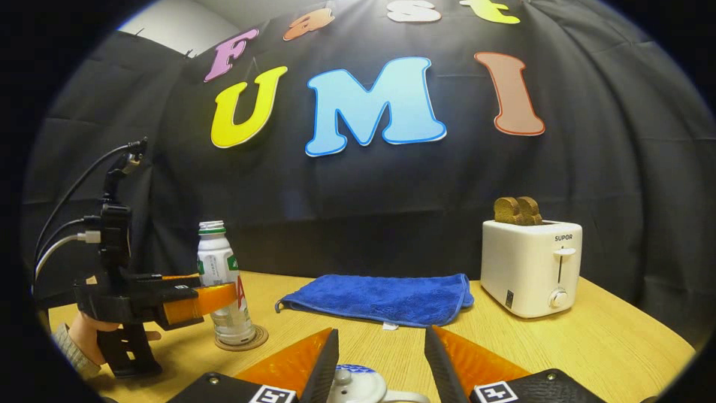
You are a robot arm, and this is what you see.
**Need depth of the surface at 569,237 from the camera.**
23.9cm

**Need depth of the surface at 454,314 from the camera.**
30.9cm

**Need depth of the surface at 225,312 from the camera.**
24.9cm

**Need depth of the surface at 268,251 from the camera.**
67.4cm

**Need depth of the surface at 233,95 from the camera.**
73.0cm

